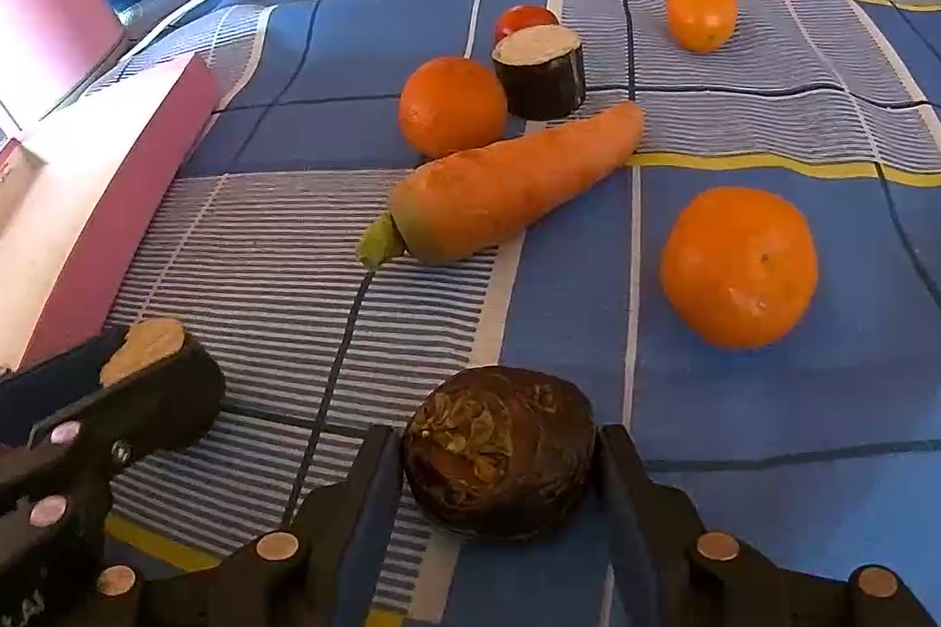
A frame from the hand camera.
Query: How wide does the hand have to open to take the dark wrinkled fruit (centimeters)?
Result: Roughly 3.8 centimetres.
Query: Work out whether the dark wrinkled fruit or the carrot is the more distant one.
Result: I'd go with the carrot.
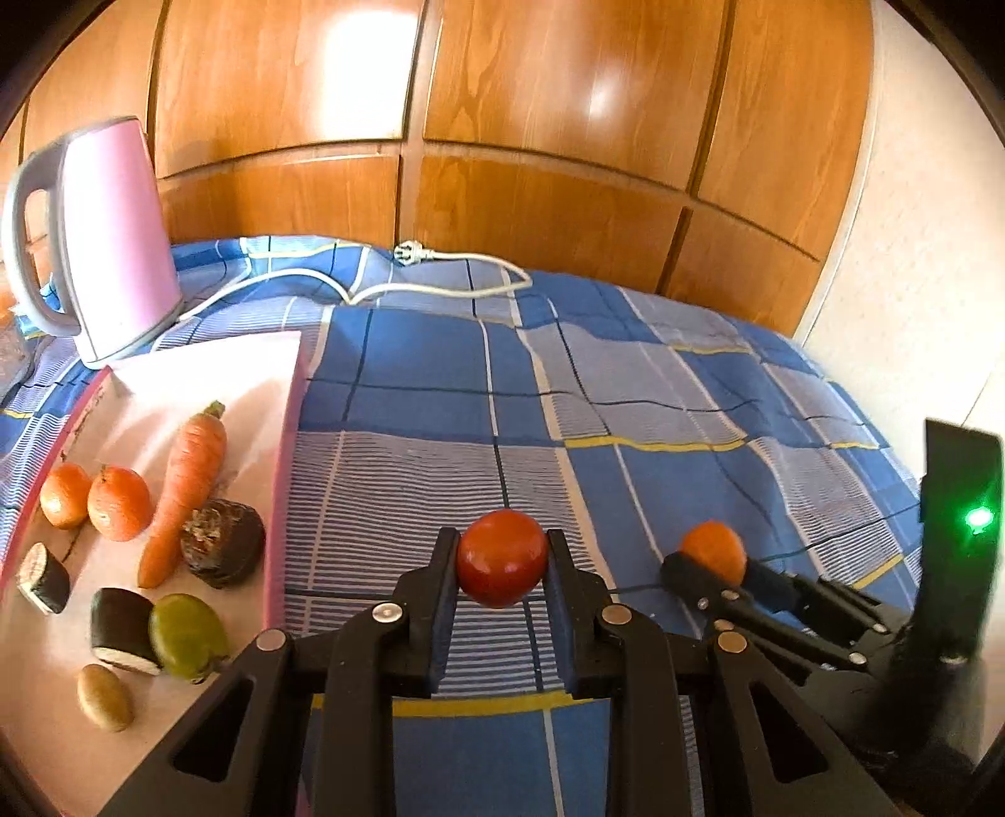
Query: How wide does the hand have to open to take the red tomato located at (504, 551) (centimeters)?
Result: Roughly 2.8 centimetres.
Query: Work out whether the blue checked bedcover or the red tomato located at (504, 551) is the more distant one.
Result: I'd go with the blue checked bedcover.
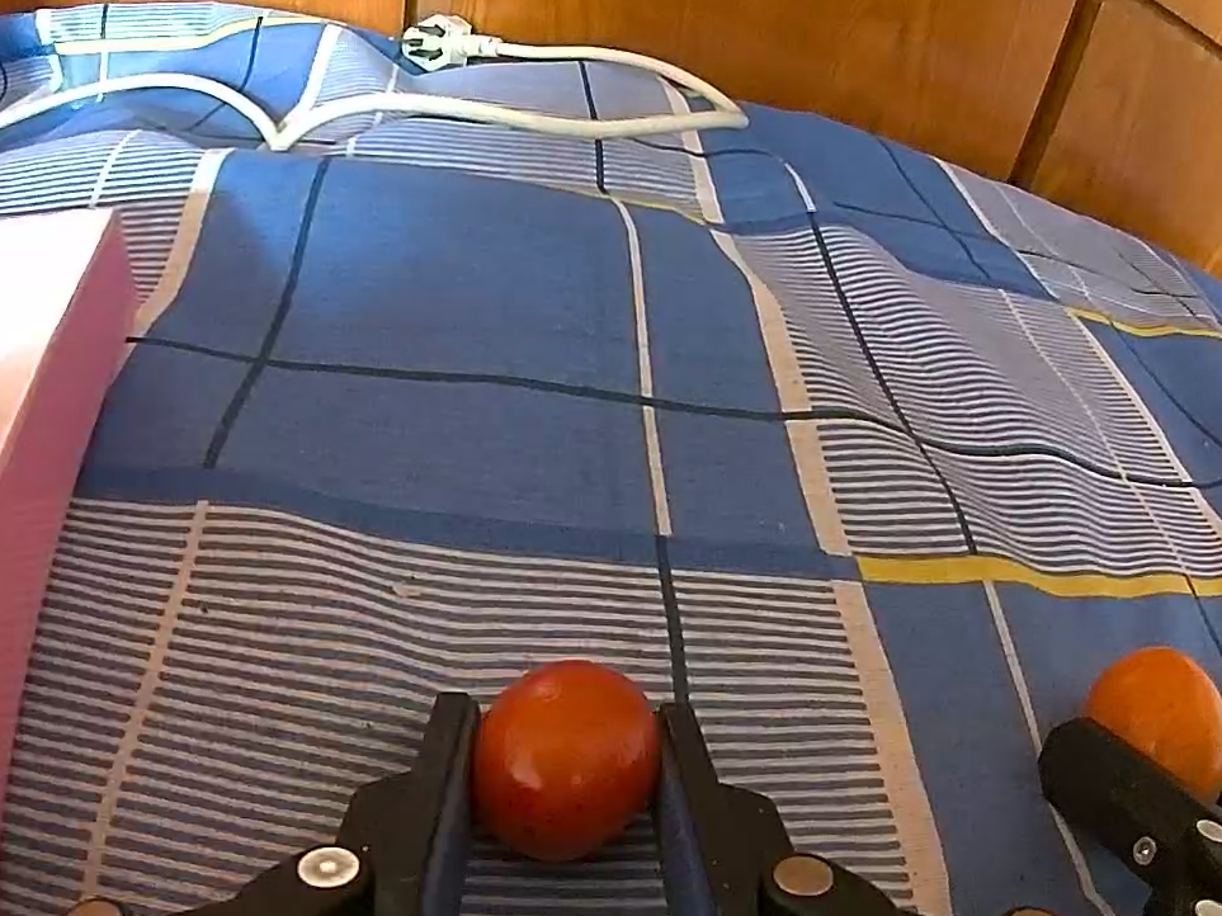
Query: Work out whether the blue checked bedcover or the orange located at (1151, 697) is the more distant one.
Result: I'd go with the blue checked bedcover.
